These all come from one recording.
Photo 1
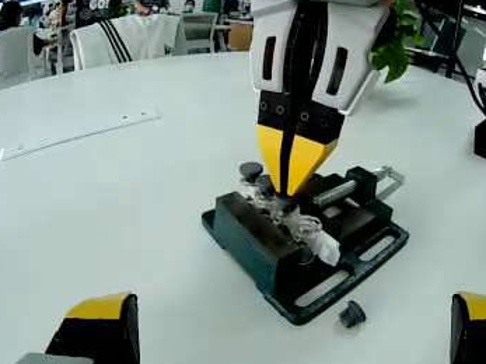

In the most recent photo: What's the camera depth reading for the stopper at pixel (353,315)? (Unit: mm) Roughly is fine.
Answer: 175 mm.
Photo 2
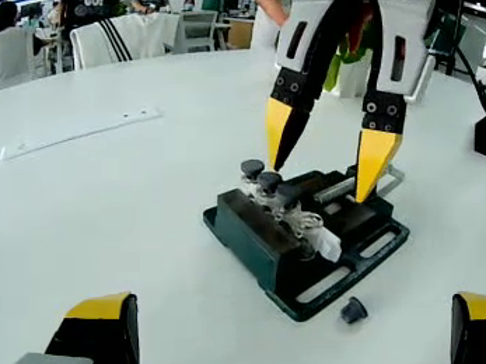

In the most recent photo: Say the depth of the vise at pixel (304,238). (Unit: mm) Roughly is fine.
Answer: 197 mm.
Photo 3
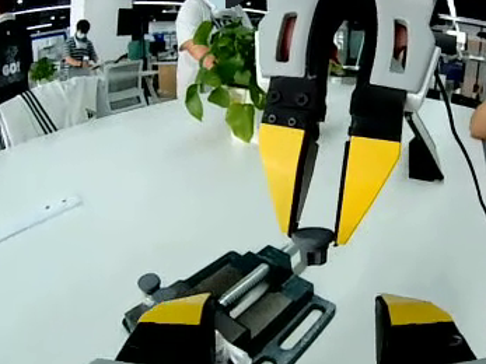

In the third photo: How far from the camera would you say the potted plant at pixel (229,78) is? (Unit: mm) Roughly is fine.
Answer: 610 mm.
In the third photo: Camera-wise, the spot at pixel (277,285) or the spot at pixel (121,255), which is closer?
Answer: The spot at pixel (277,285).
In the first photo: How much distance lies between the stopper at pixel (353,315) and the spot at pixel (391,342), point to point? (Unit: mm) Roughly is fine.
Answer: 36 mm.
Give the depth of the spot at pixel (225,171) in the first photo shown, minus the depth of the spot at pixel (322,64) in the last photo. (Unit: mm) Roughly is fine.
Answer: 224 mm.
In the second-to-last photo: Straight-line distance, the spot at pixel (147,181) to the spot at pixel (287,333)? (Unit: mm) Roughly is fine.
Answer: 229 mm.
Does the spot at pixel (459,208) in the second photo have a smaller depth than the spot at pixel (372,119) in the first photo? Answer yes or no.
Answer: Yes.
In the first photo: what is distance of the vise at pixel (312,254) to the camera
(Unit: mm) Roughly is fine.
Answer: 200 mm.
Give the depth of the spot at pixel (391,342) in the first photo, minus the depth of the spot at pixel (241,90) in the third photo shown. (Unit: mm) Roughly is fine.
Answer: -451 mm.
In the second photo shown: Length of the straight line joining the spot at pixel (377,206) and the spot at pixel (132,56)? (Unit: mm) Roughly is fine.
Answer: 1029 mm.
